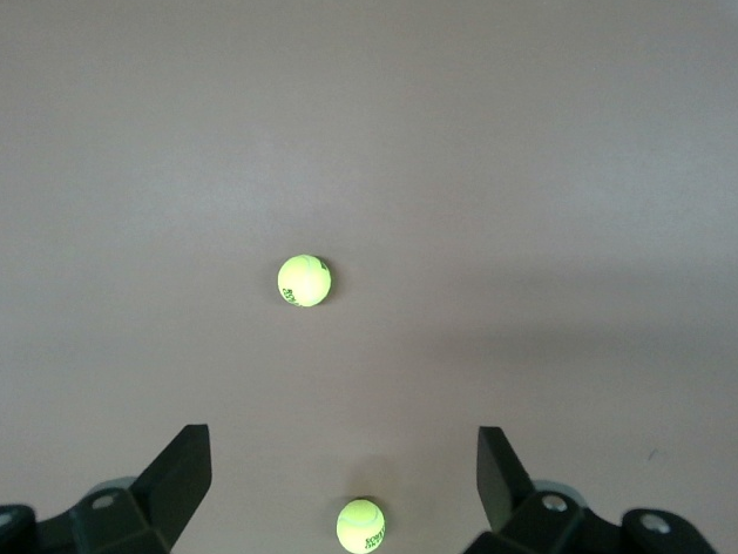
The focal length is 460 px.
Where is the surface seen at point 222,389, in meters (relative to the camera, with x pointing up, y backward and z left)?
(-0.162, -0.654, 0.211)

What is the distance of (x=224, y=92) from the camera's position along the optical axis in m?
0.607

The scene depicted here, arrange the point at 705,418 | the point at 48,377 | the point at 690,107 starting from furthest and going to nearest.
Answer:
the point at 48,377 > the point at 705,418 > the point at 690,107

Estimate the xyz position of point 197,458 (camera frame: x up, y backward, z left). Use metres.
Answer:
(-0.059, -0.147, 0.056)

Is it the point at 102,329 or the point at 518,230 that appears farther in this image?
the point at 102,329

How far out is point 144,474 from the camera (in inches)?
4.90

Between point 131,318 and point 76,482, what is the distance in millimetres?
274

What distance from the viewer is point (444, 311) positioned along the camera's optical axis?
2.051 ft

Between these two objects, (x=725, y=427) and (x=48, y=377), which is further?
(x=48, y=377)

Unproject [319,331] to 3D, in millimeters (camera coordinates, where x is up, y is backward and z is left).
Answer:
(-77, -637, 69)

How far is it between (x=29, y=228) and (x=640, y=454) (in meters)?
0.922

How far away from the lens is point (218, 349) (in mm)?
647

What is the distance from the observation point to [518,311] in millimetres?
620

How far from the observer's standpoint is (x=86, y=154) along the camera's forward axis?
62.6cm

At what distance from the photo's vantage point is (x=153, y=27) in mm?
603

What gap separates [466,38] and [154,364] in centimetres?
61.9

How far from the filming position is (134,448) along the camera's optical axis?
2.201ft

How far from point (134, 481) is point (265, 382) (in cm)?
54.1

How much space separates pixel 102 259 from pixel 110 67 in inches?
10.28

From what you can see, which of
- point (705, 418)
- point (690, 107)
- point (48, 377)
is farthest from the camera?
point (48, 377)

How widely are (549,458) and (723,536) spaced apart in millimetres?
273

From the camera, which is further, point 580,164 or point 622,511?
point 622,511

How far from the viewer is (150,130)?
618 mm
